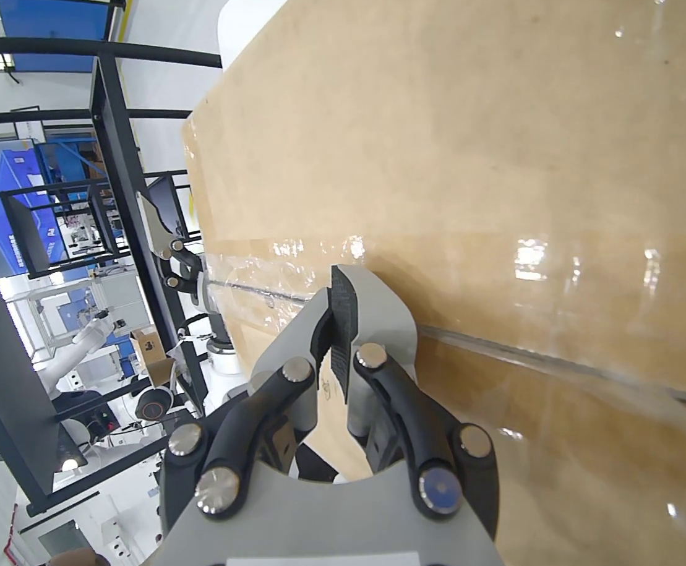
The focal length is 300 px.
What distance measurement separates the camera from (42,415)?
0.668 meters

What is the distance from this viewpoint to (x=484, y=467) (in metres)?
0.066

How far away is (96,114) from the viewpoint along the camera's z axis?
643 millimetres

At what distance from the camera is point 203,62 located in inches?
22.61

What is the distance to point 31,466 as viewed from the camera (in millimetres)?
504
